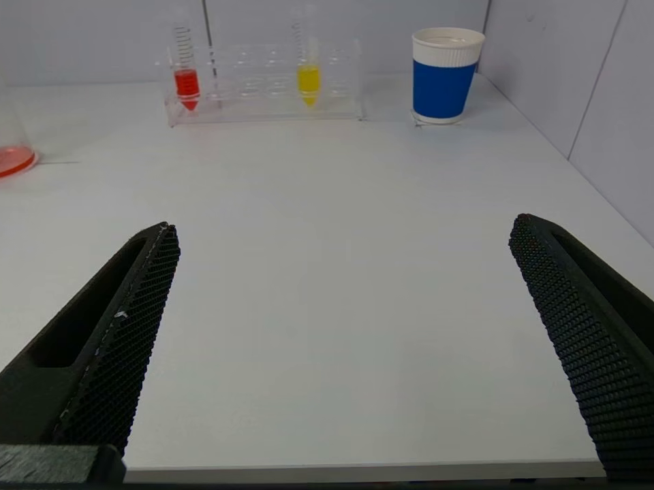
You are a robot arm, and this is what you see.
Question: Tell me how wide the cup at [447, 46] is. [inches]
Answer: My estimate is 2.5 in.

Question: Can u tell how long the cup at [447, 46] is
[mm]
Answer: Roughly 111 mm.

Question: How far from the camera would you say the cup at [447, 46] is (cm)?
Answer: Its depth is about 45.6 cm.

